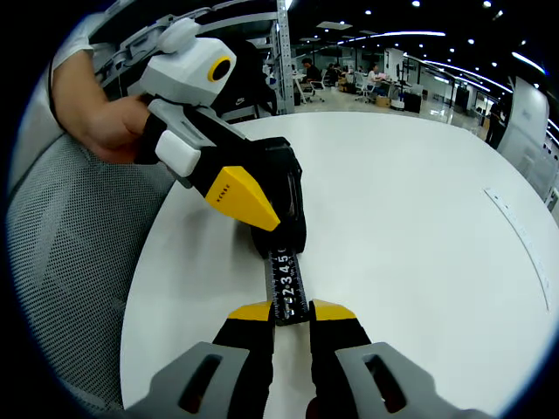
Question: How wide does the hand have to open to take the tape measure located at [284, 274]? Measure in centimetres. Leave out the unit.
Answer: 2.2

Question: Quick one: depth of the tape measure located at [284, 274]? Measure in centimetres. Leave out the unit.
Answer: 13.0

